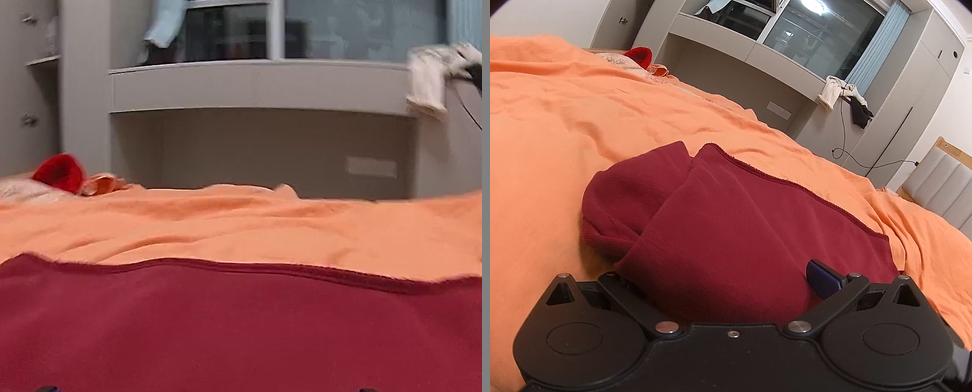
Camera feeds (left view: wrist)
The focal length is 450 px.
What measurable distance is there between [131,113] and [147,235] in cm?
184.7

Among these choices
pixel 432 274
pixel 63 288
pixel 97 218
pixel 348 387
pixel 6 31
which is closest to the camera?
pixel 348 387

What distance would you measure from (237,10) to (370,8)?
0.80 meters

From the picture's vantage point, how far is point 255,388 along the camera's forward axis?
19.6 cm

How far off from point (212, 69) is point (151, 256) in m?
1.59

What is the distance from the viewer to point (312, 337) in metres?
0.25

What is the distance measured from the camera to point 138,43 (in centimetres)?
223.7

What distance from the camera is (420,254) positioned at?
1.442 feet

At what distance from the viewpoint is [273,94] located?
72.64 inches

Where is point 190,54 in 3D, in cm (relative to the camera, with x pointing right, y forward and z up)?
(-29.5, 267.1, 88.7)

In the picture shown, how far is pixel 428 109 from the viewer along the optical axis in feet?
5.32

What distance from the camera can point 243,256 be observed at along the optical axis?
1.414ft

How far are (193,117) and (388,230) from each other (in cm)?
205.6

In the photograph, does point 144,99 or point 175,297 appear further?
point 144,99

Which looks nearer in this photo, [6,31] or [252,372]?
[252,372]

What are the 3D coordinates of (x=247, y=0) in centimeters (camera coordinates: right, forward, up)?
(5.6, 247.2, 116.4)

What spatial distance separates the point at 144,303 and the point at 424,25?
2687 mm

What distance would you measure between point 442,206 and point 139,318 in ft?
1.68

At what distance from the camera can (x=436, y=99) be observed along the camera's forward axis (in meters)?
1.57

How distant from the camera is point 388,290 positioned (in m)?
0.29

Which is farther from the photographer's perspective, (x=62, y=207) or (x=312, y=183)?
(x=312, y=183)

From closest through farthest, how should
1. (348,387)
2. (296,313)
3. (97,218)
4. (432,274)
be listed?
(348,387) < (296,313) < (432,274) < (97,218)

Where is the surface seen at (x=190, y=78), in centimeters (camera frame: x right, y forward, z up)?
(-21.6, 193.3, 52.9)
